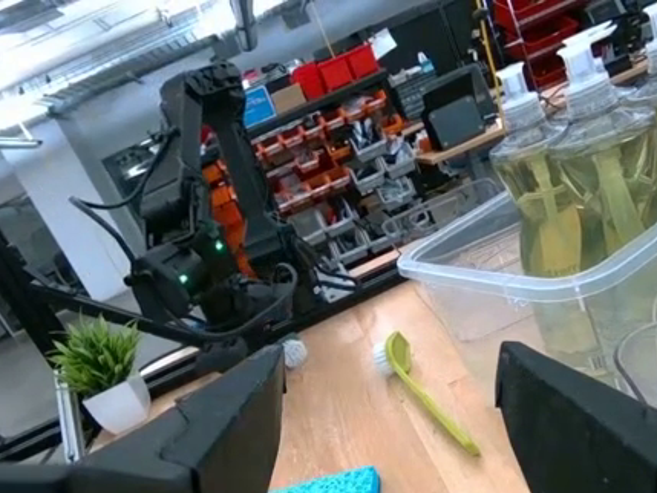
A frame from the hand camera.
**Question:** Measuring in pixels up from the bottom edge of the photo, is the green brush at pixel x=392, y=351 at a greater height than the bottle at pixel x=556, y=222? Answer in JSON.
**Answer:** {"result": "no"}

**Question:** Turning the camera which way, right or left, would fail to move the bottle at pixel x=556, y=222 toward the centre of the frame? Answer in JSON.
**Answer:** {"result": "left"}

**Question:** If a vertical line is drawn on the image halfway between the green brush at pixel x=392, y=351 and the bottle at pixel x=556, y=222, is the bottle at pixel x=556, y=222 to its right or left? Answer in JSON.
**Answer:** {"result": "right"}

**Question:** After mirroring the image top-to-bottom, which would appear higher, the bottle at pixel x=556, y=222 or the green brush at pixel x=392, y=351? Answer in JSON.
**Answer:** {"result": "the green brush"}

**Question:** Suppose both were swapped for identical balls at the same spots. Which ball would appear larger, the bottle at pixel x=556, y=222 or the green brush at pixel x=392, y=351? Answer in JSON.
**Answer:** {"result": "the bottle"}

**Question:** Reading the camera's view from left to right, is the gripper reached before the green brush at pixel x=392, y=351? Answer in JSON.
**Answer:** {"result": "yes"}

